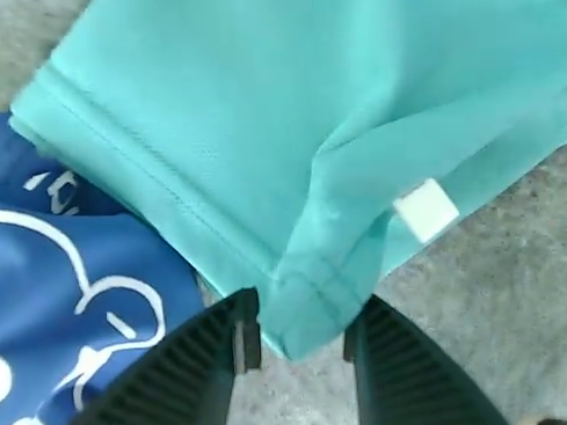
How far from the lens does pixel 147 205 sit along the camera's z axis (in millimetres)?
177

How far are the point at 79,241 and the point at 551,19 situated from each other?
15.4cm

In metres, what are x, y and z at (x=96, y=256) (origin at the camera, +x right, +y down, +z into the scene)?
(-0.056, 0.013, 0.157)

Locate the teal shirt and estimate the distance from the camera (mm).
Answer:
(305, 88), 177 mm

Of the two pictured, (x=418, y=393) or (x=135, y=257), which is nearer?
(x=418, y=393)

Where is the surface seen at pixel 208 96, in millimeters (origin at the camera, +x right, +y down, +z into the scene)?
(-25, -39, 176)

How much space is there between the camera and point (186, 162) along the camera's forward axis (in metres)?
0.178

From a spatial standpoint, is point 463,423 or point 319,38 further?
point 319,38

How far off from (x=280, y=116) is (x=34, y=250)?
0.087 metres

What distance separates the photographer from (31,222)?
0.491 ft

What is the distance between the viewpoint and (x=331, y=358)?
0.738 ft

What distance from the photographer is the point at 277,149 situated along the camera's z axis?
18.0 centimetres

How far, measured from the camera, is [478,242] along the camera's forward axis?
20.4cm

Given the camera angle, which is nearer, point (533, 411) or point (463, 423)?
point (463, 423)

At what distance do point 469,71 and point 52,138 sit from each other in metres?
0.133

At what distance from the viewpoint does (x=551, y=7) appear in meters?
0.154

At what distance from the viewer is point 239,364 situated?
0.121m

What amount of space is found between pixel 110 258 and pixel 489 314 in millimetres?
152
